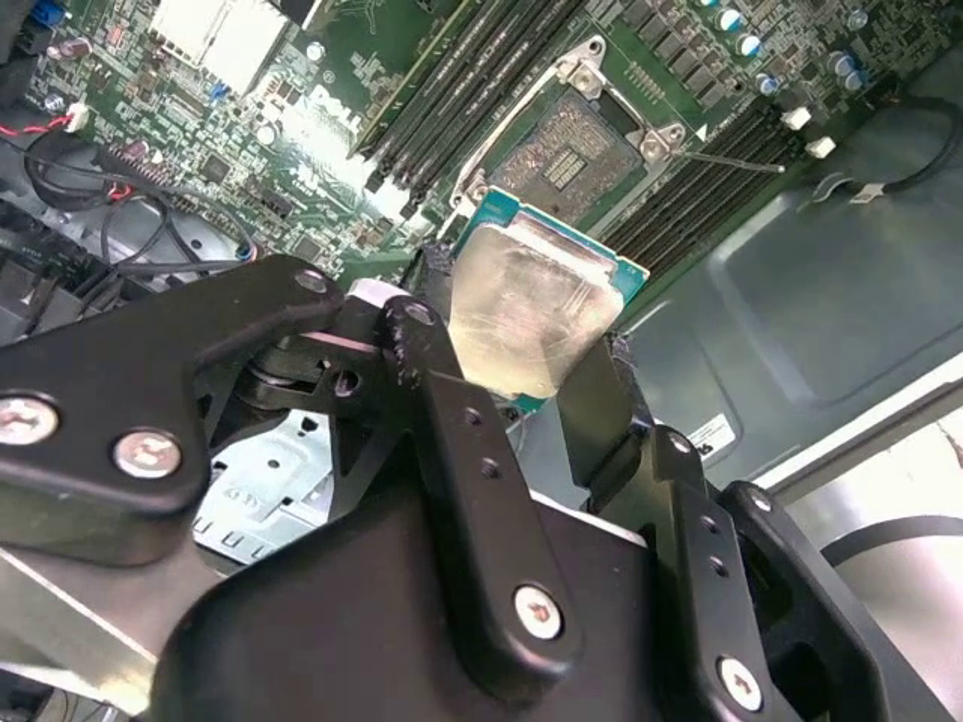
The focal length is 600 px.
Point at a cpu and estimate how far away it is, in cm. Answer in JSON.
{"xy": [527, 309], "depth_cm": 14.5}
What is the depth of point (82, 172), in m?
0.290
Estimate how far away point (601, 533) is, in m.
0.089
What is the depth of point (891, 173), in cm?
25.0
